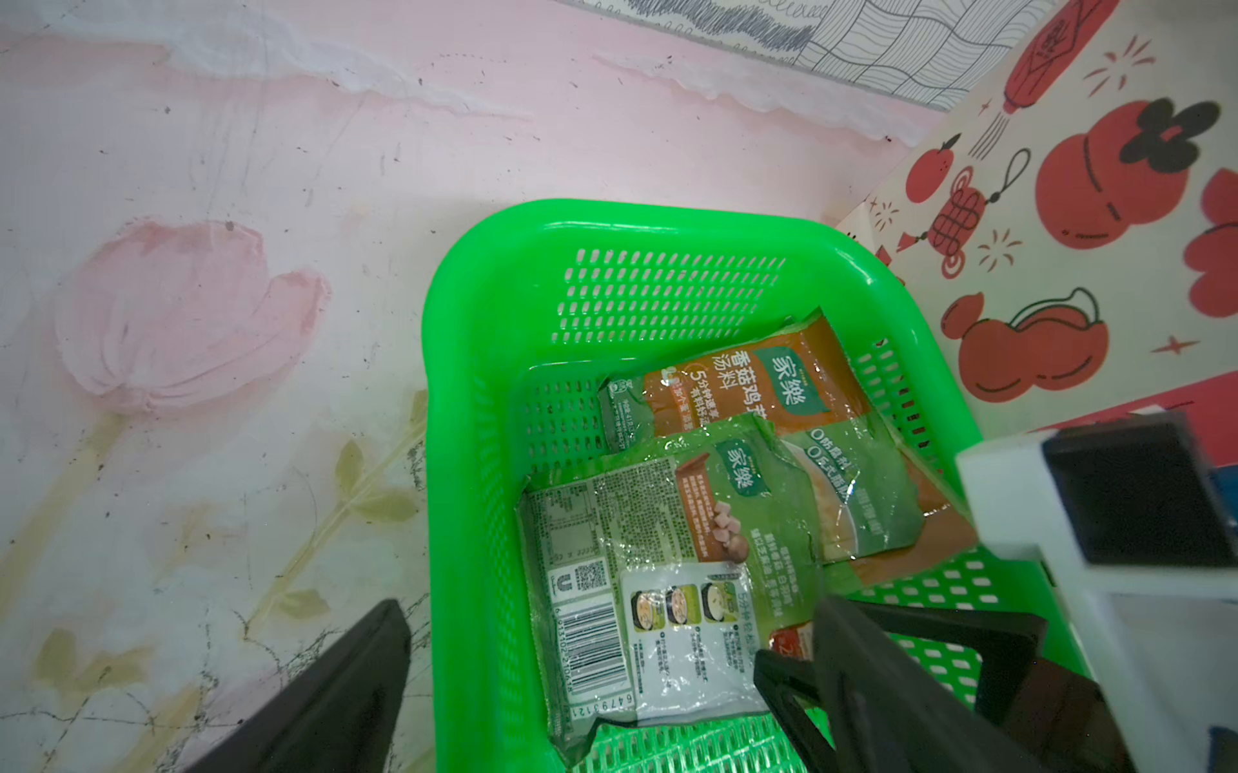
Which object is smaller, the small barcode tag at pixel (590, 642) or the packet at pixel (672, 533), in terms of real physical size?
Answer: The small barcode tag.
In the wrist camera's frame, what's the left/right, up/down and forward/back translation from the packet at pixel (672, 533) to the small barcode tag at pixel (590, 642)? Measure in cm. Roughly is fine.
Answer: 4 cm to the left, 5 cm down, 1 cm back.
